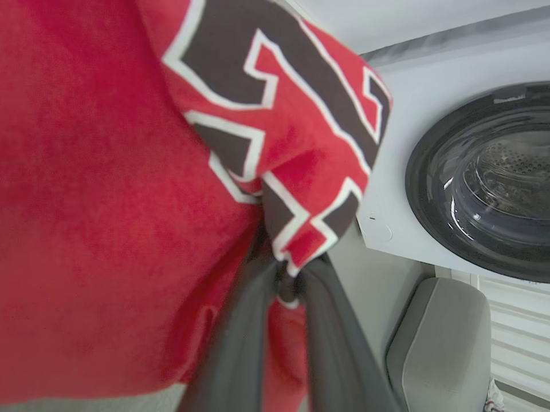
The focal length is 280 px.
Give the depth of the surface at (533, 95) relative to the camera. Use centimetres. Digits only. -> 37.2
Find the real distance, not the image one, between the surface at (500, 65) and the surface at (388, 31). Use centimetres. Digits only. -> 24.2
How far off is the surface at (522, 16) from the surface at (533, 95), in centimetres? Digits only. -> 17.9
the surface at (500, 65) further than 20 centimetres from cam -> Yes.
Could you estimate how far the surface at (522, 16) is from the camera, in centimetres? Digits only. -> 43.1
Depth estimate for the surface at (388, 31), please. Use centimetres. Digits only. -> 54.3
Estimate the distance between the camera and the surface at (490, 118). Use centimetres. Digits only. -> 41.8
